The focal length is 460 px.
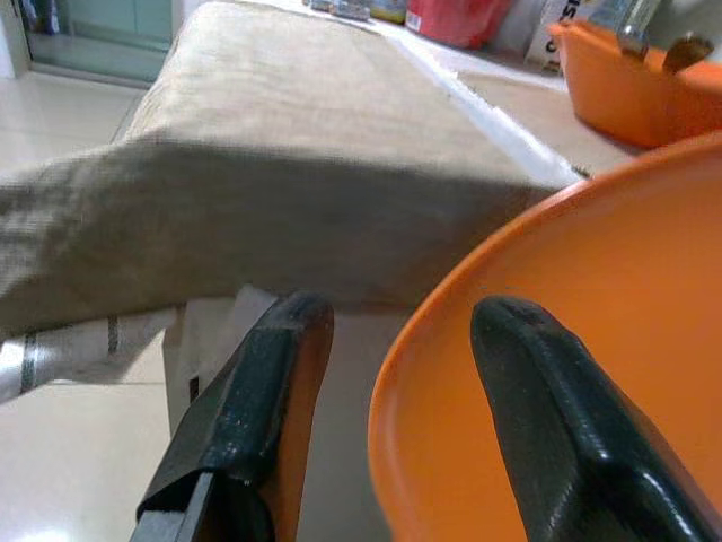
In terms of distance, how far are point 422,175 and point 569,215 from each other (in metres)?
0.074

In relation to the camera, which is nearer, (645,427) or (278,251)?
(645,427)

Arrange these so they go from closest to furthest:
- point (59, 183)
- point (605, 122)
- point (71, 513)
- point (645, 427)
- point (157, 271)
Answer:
point (645, 427) < point (59, 183) < point (157, 271) < point (605, 122) < point (71, 513)

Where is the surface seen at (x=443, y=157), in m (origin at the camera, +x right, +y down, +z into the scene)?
(0.045, -0.063, 0.258)

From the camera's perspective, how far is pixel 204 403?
66 millimetres

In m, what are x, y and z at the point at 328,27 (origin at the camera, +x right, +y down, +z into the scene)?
(-0.035, -0.244, 0.463)

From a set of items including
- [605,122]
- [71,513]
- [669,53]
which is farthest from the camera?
[71,513]

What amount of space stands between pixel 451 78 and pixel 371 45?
87 millimetres

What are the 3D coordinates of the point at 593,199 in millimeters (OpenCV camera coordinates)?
(100, -30, 198)

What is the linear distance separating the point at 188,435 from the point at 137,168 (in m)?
0.167

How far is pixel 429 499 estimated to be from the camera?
20.4cm

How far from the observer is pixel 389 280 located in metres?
0.272

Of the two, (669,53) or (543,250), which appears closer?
(543,250)

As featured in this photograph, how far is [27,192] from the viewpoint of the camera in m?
0.198

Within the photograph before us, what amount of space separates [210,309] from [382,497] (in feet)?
0.431

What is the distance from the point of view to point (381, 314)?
0.954 feet

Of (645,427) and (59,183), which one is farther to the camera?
(59,183)

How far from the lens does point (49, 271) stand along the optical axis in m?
0.204

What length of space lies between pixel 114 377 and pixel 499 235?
207 mm

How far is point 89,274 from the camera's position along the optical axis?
0.211 m

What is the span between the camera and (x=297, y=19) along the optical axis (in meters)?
0.457

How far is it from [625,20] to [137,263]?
0.321m

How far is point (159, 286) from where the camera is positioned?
0.751ft
